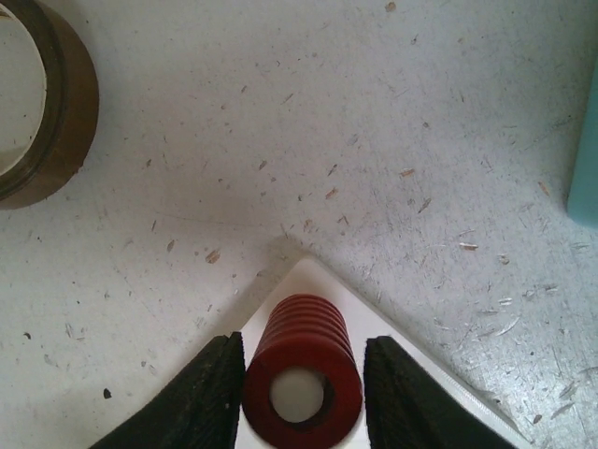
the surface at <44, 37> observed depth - 14 centimetres
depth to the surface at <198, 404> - 7 centimetres
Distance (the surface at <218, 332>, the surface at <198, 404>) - 10 centimetres
